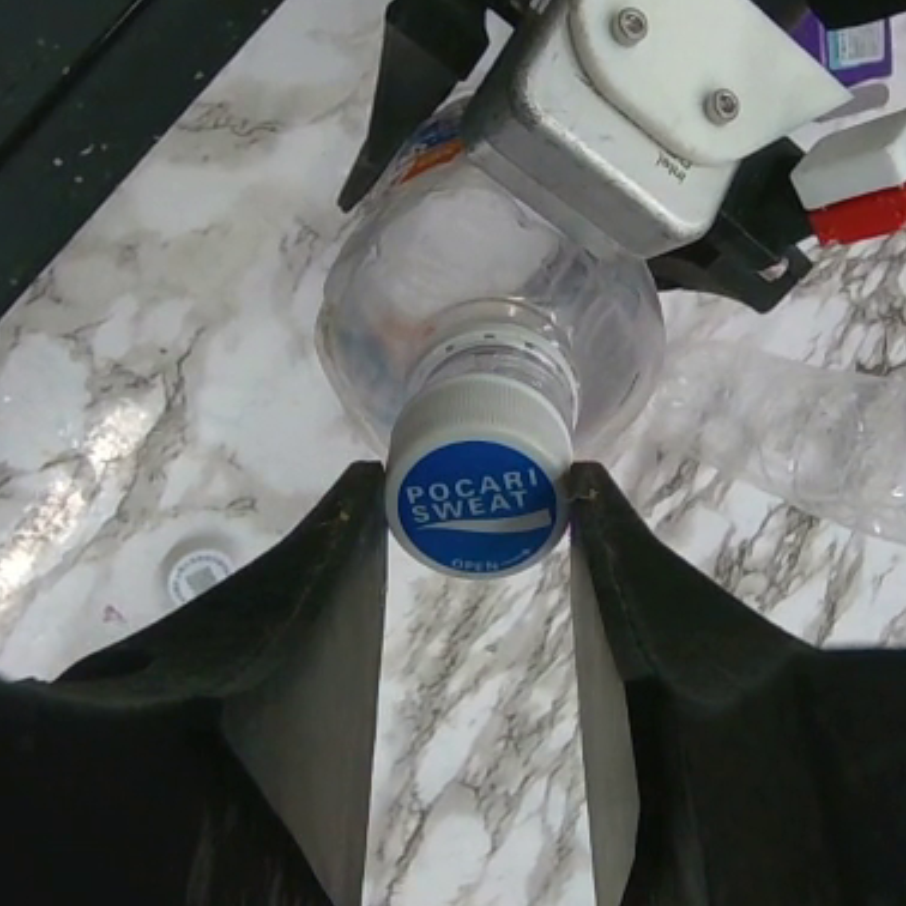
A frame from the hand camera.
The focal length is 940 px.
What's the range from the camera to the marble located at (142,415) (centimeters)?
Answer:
I'd estimate 38.7 cm.
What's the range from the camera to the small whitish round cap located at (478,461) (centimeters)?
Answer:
I'd estimate 13.7 cm.
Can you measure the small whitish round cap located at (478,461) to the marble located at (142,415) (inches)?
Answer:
About 11.4 in, straight-line.
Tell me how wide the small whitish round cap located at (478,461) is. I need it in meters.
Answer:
About 0.026 m across.
